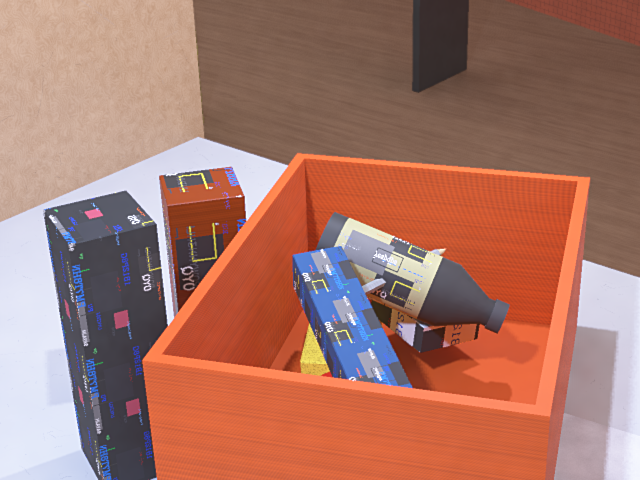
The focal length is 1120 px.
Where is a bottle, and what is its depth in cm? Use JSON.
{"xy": [413, 277], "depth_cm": 103.1}
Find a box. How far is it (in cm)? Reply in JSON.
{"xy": [109, 325], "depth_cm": 89.5}
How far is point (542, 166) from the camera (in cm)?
354.6
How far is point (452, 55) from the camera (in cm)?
427.4
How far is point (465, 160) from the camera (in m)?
3.606
